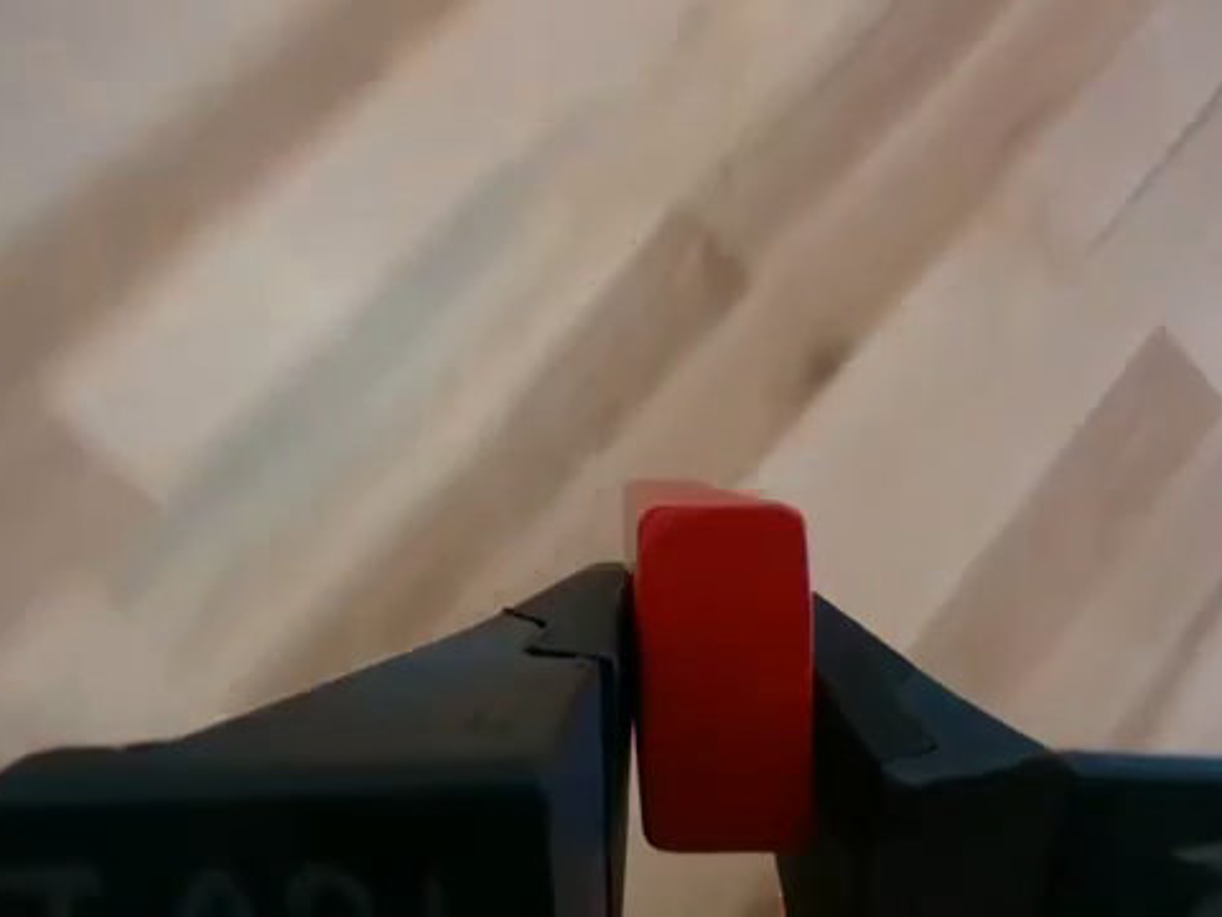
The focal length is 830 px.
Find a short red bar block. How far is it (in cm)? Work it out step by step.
Position in the image: (716, 548)
Opposite edges: (639, 670), (810, 663)
Size in the image = sqrt((810 - 639)**2 + (670 - 663)**2) = 171 px
Real size ~ 1.5 cm
Distance from the camera = focal length * real size / size in the image = 830 * 1.5 / 171 = 7.3 cm
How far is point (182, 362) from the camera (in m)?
0.245
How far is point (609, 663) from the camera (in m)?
0.073
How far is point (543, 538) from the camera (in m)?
0.269
